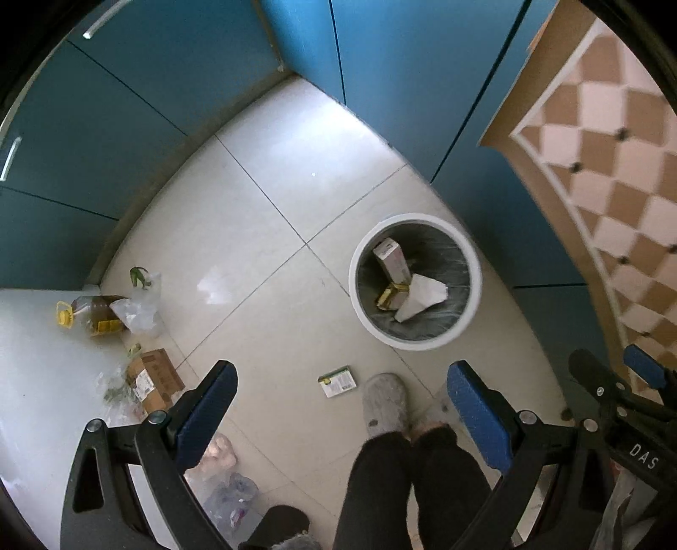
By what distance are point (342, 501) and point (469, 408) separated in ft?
3.136

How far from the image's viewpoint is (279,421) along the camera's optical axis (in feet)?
2.380

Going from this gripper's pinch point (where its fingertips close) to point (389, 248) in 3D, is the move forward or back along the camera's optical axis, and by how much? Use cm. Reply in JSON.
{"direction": "forward", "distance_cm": 35.7}

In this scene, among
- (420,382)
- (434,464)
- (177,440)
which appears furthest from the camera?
(420,382)

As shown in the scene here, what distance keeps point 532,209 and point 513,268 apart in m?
0.219

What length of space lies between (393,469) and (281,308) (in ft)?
1.692

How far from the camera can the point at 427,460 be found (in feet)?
1.549

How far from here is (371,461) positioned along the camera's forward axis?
0.480m

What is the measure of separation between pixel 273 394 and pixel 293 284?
1.120 ft

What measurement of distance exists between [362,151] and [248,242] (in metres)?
0.441

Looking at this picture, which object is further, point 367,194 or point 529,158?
point 367,194

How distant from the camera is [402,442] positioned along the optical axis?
54.3 centimetres

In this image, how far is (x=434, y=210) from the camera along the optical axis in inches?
26.76

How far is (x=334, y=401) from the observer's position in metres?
0.709

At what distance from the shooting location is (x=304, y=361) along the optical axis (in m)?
0.719

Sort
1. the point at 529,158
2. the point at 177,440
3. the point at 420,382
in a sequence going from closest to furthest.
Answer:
the point at 177,440
the point at 529,158
the point at 420,382

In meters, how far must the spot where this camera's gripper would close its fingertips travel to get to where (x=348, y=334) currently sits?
0.585

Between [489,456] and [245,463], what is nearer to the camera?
[489,456]

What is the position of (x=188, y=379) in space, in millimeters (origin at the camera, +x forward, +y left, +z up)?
(763, 536, -326)

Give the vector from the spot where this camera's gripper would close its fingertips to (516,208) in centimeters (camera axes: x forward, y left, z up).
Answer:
(21.6, -29.4, 16.6)

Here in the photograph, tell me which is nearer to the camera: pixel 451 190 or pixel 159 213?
pixel 451 190

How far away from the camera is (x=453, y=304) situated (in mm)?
486

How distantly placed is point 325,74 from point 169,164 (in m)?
0.614

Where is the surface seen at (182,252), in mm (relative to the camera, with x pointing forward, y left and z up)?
(767, 543, 120)

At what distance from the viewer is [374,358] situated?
27.53 inches

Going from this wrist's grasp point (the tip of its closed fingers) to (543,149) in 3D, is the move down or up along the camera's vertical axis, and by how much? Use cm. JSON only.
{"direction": "up", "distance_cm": 18.8}

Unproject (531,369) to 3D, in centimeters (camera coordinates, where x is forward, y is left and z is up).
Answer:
(64.1, -61.7, -26.6)
